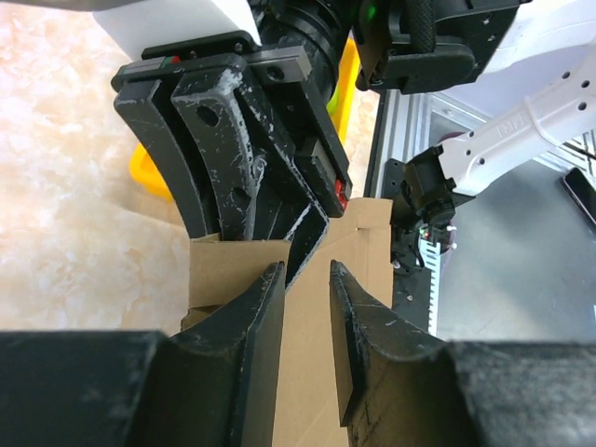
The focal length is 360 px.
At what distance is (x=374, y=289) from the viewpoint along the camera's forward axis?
0.35 m

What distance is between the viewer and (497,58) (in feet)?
0.71

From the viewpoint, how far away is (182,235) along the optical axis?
46.0 centimetres

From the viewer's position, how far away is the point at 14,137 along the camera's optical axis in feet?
1.42

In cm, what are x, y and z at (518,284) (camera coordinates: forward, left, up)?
(62.1, -37.1, -10.4)

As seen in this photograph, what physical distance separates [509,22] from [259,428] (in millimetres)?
223

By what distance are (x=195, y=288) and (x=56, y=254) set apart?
35.5 centimetres

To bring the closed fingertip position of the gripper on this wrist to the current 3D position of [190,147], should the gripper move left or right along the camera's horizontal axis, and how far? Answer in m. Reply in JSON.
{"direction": "left", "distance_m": 0.044}

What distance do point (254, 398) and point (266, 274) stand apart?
0.205 feet

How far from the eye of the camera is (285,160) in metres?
0.14

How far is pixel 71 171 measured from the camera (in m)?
0.44

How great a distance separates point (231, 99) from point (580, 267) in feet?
2.65

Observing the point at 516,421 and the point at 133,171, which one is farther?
the point at 133,171

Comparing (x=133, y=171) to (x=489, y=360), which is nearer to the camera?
(x=489, y=360)

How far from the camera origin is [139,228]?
444 mm

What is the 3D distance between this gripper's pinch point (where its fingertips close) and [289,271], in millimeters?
32

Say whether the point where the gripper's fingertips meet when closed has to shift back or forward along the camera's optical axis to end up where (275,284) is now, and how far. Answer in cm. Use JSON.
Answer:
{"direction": "back", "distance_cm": 3.3}

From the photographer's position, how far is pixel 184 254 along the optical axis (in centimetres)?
45.2

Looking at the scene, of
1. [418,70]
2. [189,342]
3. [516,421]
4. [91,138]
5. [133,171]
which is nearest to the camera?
[516,421]

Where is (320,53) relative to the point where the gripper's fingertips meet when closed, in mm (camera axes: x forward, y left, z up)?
(18, -7, 98)

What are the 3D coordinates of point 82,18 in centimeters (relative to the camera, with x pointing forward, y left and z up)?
(52.1, 31.9, 29.8)

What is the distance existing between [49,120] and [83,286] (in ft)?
0.72

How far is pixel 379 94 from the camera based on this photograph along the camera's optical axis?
680 millimetres

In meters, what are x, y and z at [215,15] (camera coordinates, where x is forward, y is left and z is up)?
(0.117, 0.028, 0.068)

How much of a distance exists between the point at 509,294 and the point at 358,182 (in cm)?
31.8

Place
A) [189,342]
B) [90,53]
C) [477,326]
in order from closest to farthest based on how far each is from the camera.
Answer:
[189,342]
[90,53]
[477,326]

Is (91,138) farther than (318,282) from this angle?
Yes
